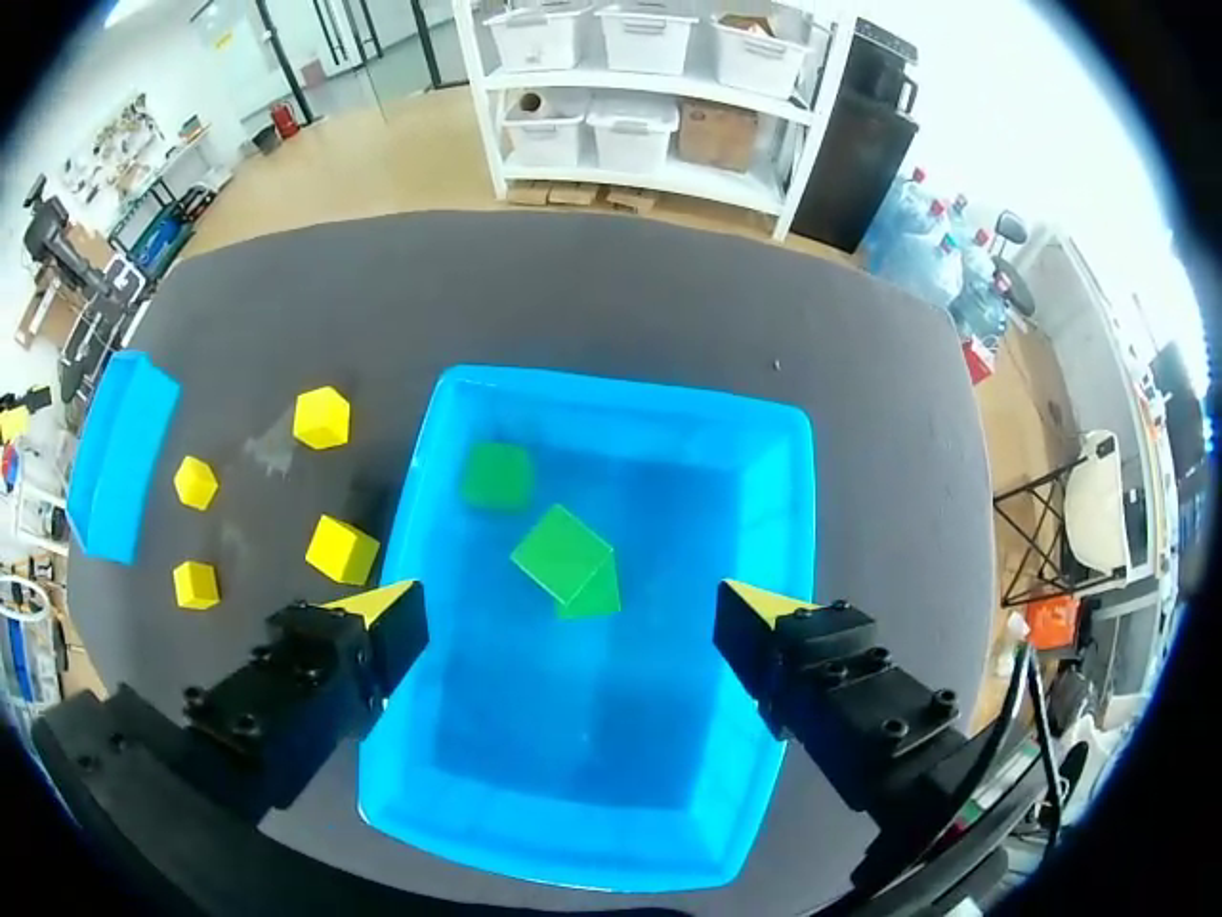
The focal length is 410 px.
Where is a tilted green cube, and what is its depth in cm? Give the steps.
Location: (568, 554)
Edge pixels: (547, 591), (606, 540)
Span in pixels = √((606 − 547)² + (591 − 540)²) = 78 px
True span ≈ 3.0 cm
Depth = focal length × true span ÷ span in pixels = 410 × 3.0 ÷ 78 = 15.8 cm
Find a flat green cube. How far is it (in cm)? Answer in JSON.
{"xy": [499, 474], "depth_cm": 20.7}
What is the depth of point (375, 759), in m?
0.117
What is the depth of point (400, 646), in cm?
8.3
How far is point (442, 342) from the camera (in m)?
0.269
